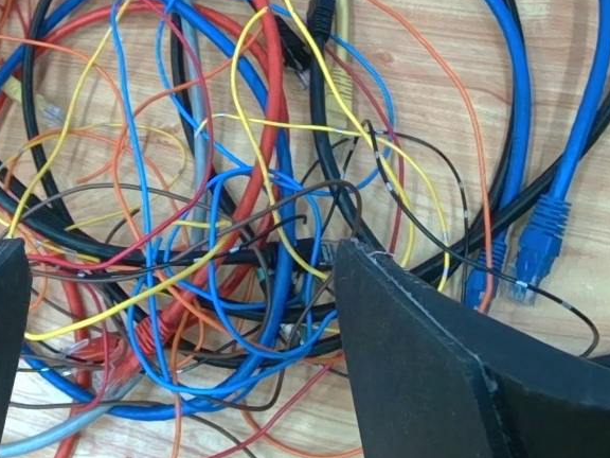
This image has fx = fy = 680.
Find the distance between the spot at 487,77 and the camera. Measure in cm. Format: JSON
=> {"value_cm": 32.1}
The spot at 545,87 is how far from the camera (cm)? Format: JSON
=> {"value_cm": 31.8}
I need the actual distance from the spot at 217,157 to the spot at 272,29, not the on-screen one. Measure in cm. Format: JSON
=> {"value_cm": 6.5}
